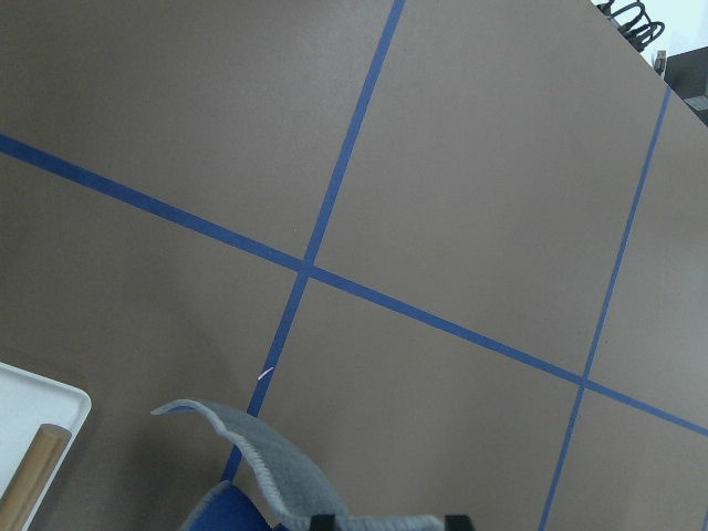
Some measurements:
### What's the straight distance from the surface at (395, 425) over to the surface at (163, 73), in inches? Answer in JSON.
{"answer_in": 14}

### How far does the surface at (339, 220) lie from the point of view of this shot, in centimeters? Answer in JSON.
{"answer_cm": 43}

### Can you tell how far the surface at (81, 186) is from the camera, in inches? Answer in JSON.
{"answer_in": 13}

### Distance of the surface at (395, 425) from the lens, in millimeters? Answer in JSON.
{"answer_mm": 474}

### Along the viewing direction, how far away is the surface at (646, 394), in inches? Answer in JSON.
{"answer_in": 27}

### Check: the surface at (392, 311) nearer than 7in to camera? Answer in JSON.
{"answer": false}

